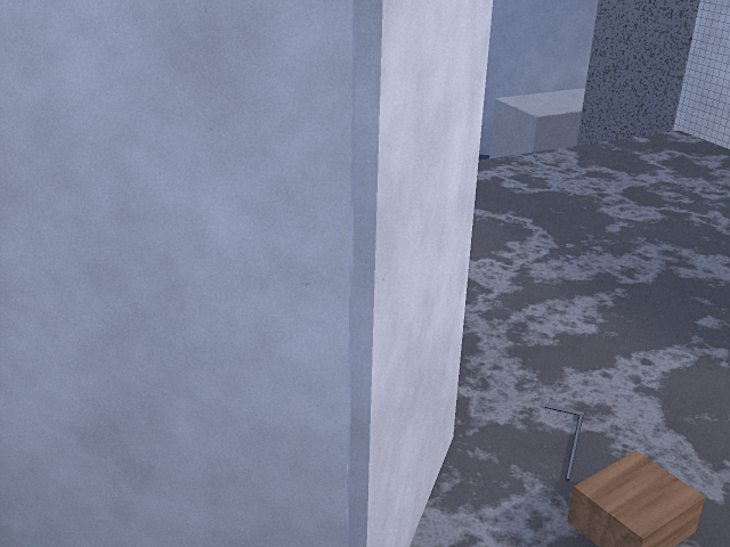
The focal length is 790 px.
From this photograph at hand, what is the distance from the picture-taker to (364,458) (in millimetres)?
330

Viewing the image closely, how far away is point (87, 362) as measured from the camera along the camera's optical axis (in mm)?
357

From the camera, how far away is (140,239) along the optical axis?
0.315m

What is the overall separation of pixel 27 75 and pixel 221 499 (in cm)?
20.2

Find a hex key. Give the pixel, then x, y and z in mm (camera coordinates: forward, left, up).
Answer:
(575, 438), at (540, -144, -113)

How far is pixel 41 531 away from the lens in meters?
0.428

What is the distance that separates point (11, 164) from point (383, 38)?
0.168 m

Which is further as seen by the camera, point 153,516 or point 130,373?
point 153,516

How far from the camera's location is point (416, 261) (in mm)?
349

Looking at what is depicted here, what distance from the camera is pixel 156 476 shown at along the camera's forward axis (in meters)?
0.375

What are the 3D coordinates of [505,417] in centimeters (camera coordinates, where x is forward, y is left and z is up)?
(56.3, -10.1, -10.3)

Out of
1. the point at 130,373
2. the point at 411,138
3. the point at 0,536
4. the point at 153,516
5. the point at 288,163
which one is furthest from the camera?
the point at 0,536

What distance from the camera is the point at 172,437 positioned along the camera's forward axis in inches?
14.15

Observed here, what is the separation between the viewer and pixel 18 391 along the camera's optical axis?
1.255 ft

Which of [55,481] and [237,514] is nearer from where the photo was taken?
[237,514]

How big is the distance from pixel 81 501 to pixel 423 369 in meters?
0.188

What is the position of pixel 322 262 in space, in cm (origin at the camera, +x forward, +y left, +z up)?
(29.0, 1.6, 0.4)

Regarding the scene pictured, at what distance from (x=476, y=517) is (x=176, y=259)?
26.5cm

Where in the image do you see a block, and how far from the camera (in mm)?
[634,505], 450 mm
